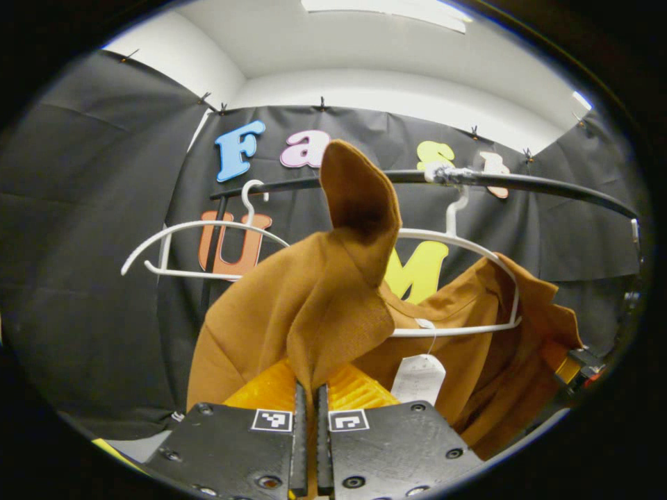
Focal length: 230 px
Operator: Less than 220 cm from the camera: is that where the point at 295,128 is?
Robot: Yes.
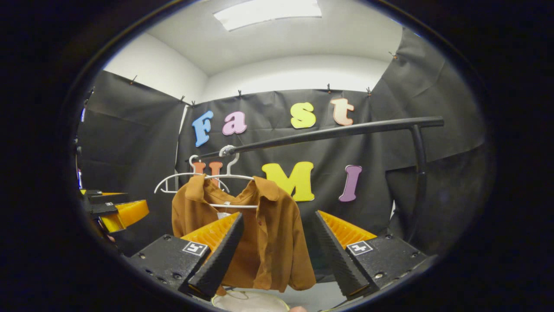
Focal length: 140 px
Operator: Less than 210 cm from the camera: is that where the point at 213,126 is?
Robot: Yes.
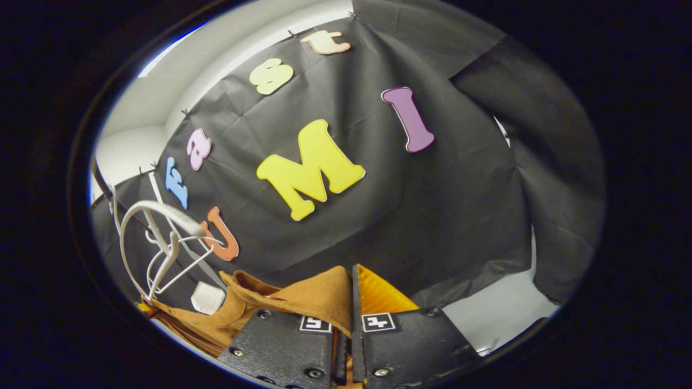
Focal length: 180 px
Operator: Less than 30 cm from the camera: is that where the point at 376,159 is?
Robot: No.
